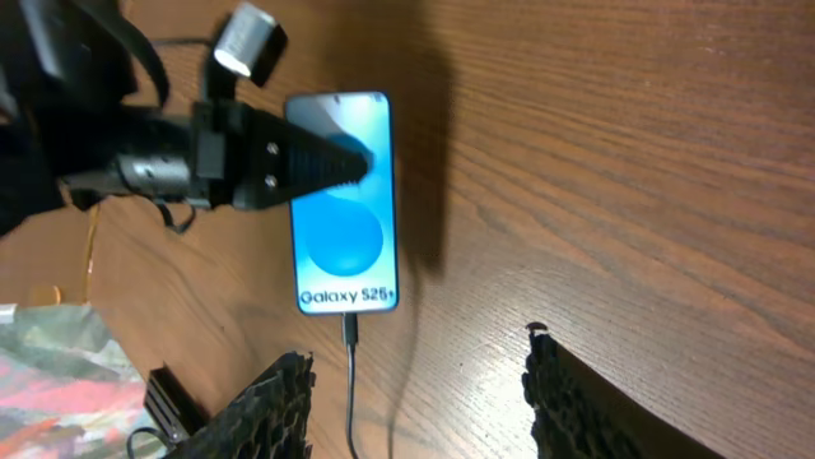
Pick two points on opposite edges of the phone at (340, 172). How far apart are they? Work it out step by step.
Actual span ≈ 15.2 cm
Endpoints: (337, 93), (347, 312)
Apparent span = √((347 - 337)² + (312 - 93)²) = 219 px
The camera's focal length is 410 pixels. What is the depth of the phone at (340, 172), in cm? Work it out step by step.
Distance from the camera = focal length · actual span / apparent span = 410 · 15.2 / 219 = 28.5 cm
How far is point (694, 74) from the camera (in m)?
0.23
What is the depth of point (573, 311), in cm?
27.1
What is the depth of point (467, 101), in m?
0.32
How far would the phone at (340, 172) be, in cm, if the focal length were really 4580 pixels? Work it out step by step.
Distance from the camera = focal length · actual span / apparent span = 4580 · 15.2 / 219 = 317.9 cm
